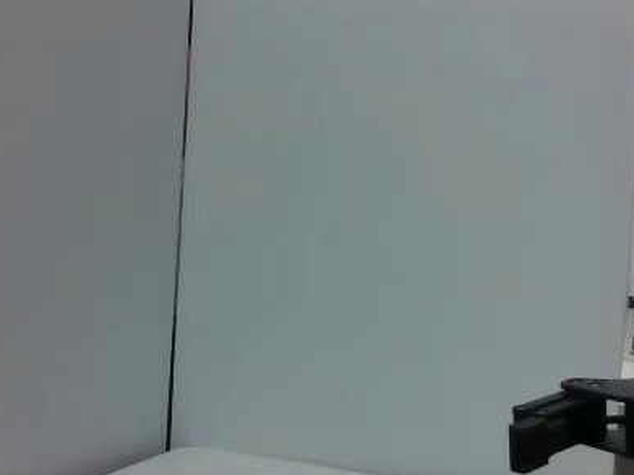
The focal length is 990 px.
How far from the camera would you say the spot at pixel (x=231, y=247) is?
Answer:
91.7 centimetres
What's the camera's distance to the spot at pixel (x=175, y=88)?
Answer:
91.4 centimetres
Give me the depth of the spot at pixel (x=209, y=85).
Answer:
92.9 centimetres
